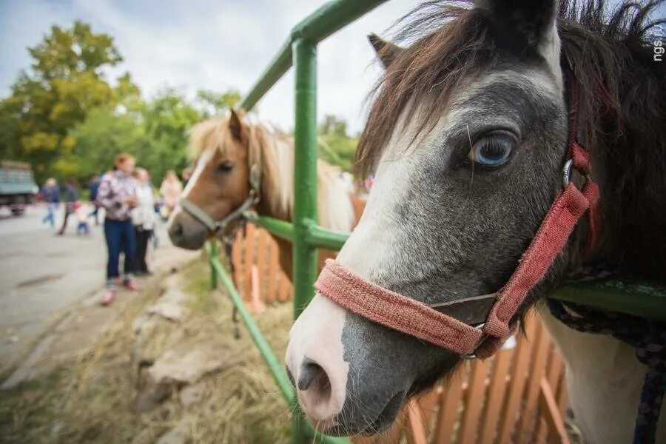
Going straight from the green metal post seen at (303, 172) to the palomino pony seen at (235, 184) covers 0.90 meters.
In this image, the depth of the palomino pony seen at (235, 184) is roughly 1.68 meters.
